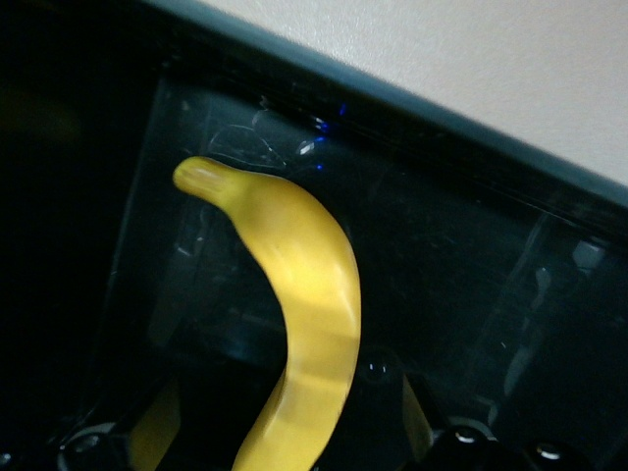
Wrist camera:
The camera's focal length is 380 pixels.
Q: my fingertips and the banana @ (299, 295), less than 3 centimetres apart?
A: No
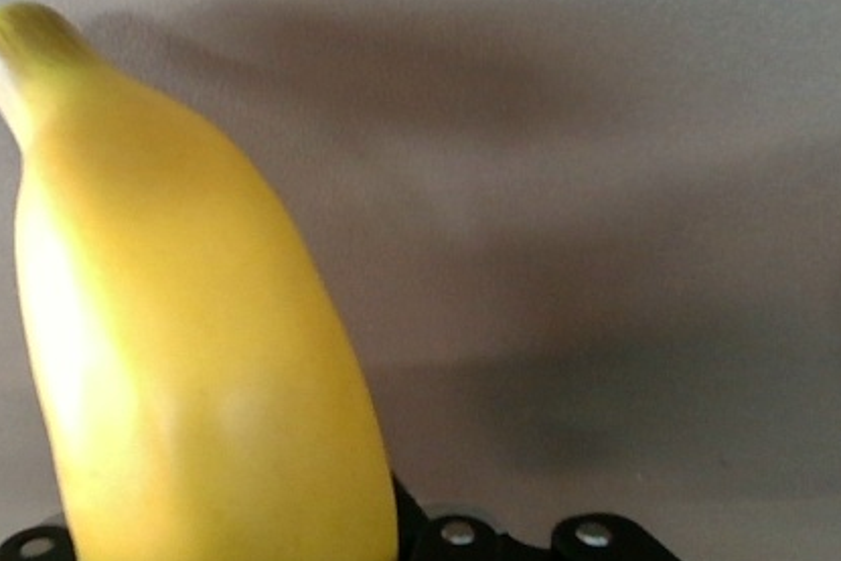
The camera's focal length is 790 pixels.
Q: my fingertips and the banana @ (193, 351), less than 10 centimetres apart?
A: Yes
